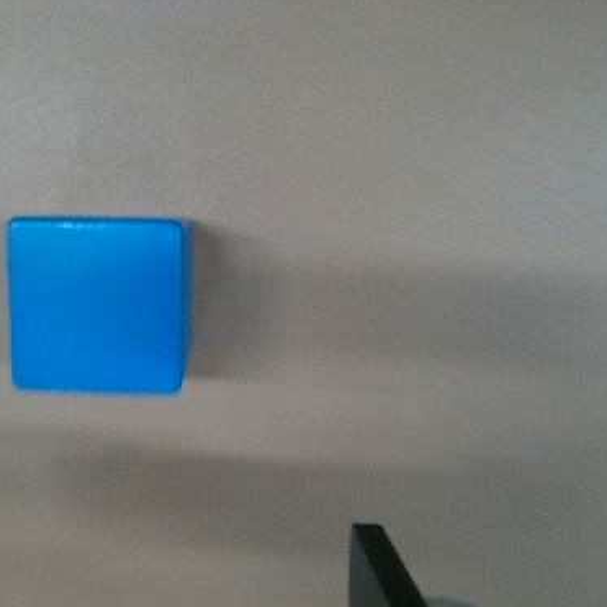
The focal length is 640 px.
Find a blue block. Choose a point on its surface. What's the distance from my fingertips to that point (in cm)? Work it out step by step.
Where the fingertips would meet: at (170, 539), depth ~ 16.4 cm
Blue block: at (100, 288), depth ~ 17.2 cm
Forward = object depth - fingertip depth = 17.2 - 16.4 = 0.8 cm
Right of the fingertips ~ -1.9 cm
Down from the fingertips ~ -6.5 cm
Total distance = sqrt(forward**2 + right**2 + down**2) = sqrt(0.8**2 + (-1.9)**2 + (-6.5)**2) = 6.8 cm
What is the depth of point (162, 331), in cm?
17.3
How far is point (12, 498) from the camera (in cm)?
23.9
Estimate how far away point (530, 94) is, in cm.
21.1
